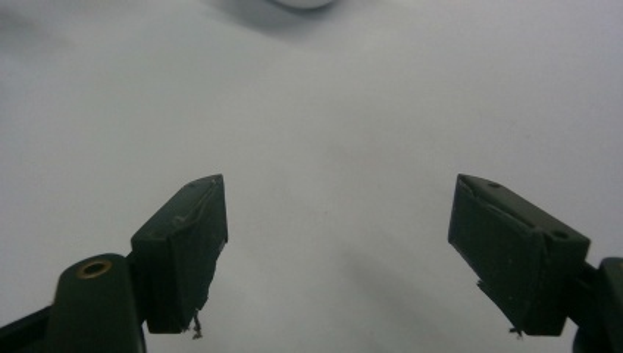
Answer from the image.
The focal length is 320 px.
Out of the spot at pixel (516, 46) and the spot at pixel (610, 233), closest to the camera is the spot at pixel (610, 233).
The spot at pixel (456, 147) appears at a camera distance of 18.3 cm.
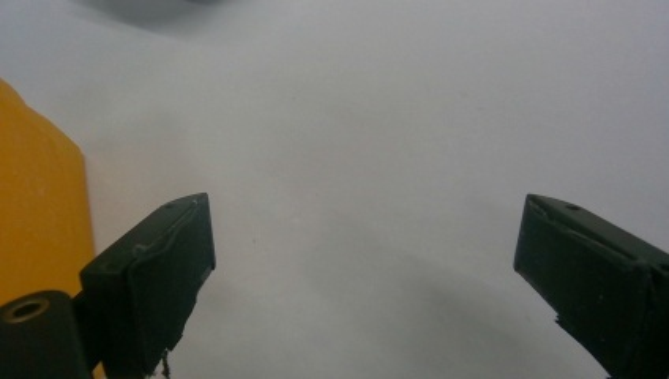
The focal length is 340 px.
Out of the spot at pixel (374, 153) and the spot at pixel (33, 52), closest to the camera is the spot at pixel (374, 153).
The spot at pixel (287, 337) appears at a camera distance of 12.2 cm.
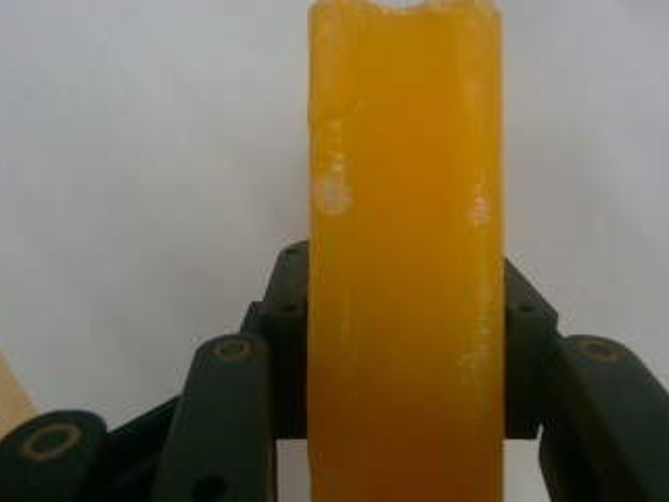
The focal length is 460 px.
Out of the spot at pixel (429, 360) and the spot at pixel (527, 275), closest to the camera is the spot at pixel (429, 360).
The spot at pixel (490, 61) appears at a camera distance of 7.0 cm.
